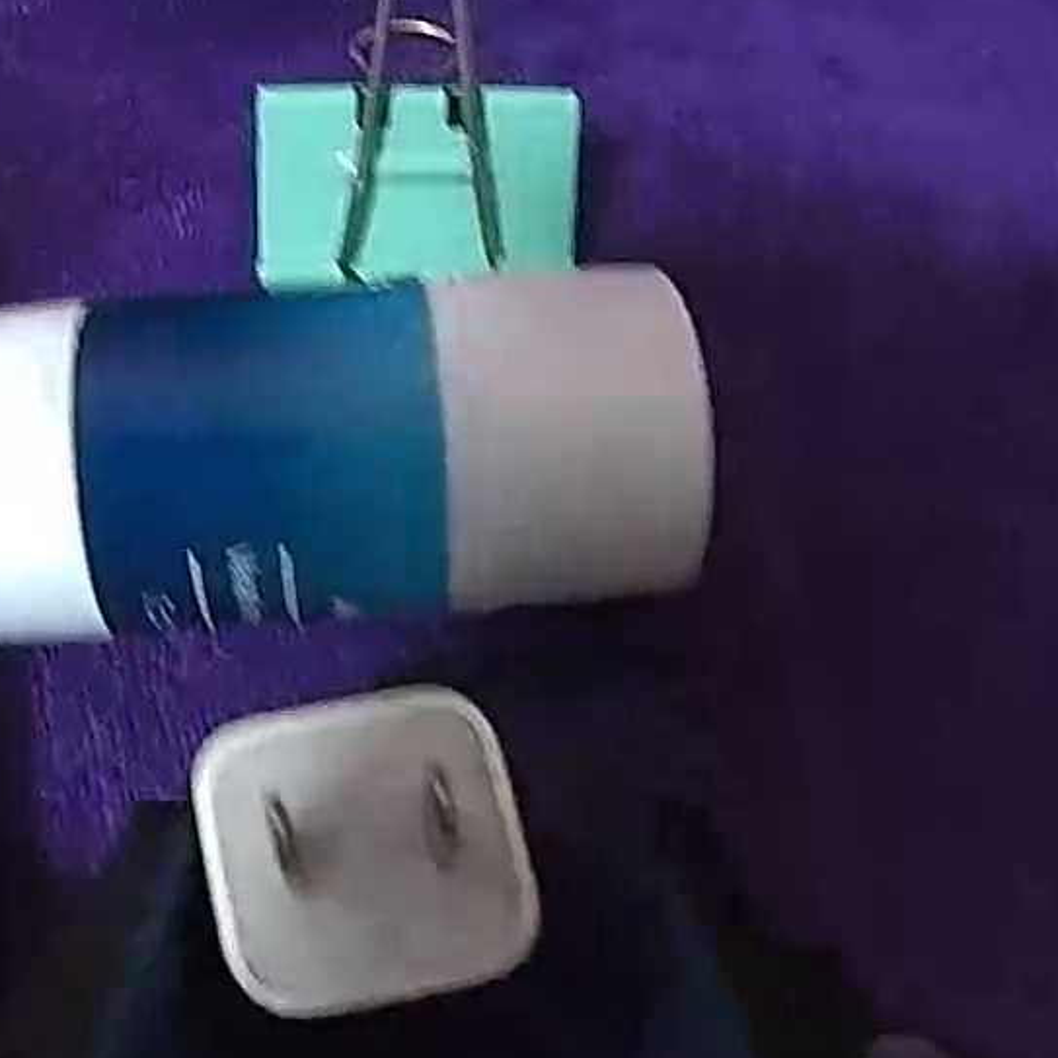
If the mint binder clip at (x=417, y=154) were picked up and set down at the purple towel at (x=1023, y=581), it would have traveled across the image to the right.
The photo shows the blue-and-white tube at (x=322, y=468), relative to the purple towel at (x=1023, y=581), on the left.
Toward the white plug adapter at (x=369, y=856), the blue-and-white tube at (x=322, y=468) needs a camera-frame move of 0.2 in right, 1.3 in down and 0.4 in back.
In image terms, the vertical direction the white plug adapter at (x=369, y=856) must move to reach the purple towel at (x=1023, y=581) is up.
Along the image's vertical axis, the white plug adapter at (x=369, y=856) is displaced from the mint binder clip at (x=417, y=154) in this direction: down.
